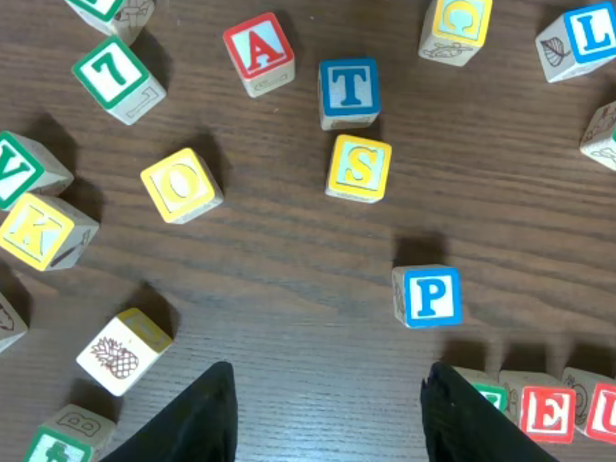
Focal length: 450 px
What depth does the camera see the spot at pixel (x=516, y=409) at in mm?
238mm.
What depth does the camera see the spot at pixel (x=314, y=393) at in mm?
261mm.
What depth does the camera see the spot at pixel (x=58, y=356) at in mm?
258mm.
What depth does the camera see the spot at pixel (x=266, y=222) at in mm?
262mm.
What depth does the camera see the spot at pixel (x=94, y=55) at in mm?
232mm.
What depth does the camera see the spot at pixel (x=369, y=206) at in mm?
264mm.
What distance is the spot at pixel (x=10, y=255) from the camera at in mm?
259mm.
